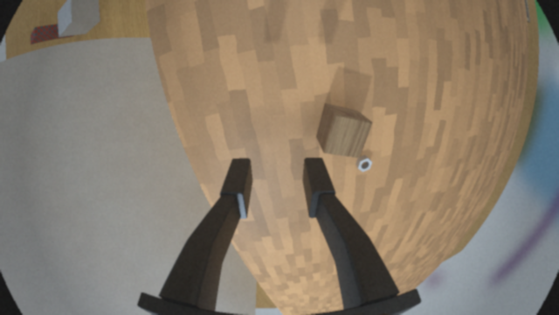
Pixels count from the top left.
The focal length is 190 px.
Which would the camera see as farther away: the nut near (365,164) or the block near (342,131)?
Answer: The nut.
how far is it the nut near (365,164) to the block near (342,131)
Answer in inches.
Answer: 3.2in.
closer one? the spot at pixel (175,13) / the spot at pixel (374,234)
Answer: The spot at pixel (175,13).
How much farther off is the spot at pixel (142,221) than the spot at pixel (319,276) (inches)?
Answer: 2.7in.
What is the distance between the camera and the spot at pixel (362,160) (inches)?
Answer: 7.7in.
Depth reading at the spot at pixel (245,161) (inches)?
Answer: 4.1in.
